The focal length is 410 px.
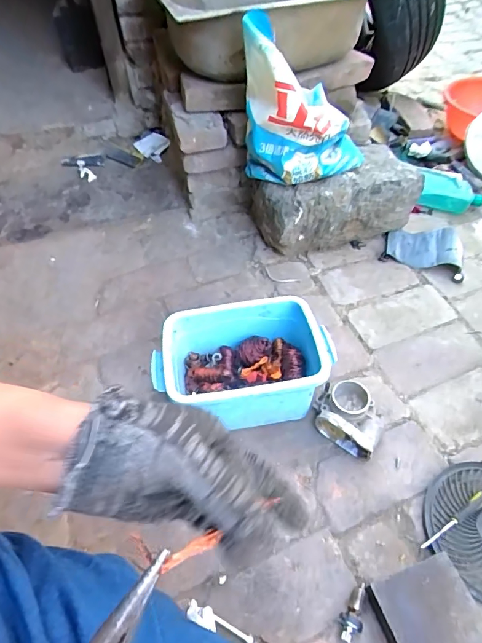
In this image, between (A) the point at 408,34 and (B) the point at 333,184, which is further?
(A) the point at 408,34

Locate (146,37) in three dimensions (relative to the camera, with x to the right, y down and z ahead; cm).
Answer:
(-25.4, -75.9, 110.3)

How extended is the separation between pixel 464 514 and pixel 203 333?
51.6 cm

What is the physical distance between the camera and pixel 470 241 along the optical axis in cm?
102.5

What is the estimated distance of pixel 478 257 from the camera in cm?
99.1

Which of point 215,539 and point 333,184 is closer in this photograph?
point 215,539

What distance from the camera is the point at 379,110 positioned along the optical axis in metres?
1.25

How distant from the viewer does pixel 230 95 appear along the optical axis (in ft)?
3.13

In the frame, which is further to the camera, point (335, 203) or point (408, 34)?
point (408, 34)

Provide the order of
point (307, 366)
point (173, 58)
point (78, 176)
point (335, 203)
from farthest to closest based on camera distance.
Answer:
point (78, 176) > point (173, 58) > point (335, 203) > point (307, 366)

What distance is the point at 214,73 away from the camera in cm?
93.7

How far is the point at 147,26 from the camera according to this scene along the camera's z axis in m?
1.08

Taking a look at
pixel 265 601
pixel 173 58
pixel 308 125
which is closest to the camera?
pixel 265 601

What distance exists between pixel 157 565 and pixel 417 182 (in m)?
0.95

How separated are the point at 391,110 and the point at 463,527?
1145 mm

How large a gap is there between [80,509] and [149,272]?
833mm

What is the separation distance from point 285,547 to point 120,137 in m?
1.28

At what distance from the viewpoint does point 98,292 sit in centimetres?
100.2

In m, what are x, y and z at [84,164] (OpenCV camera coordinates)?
(-0.486, -0.487, 1.279)

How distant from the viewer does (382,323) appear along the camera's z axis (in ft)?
2.92

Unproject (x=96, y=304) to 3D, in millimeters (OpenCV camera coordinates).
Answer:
(-343, -40, 975)

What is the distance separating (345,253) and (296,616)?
75.6 centimetres

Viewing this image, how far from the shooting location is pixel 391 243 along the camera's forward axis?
1025 millimetres
